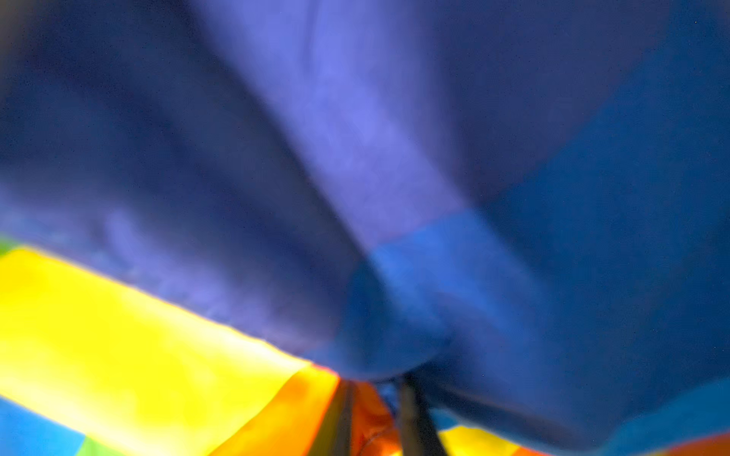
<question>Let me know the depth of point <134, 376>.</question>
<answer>89 millimetres</answer>
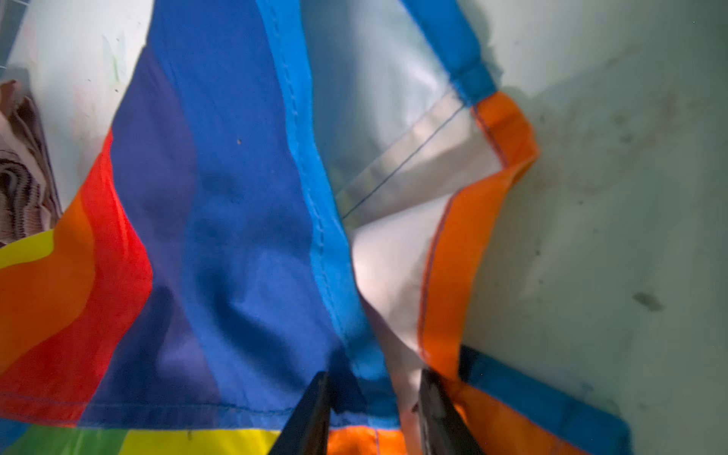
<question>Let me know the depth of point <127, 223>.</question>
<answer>137 millimetres</answer>
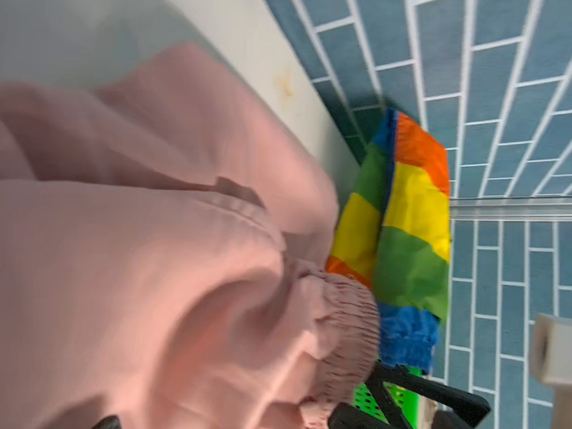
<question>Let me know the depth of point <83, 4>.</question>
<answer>121 millimetres</answer>
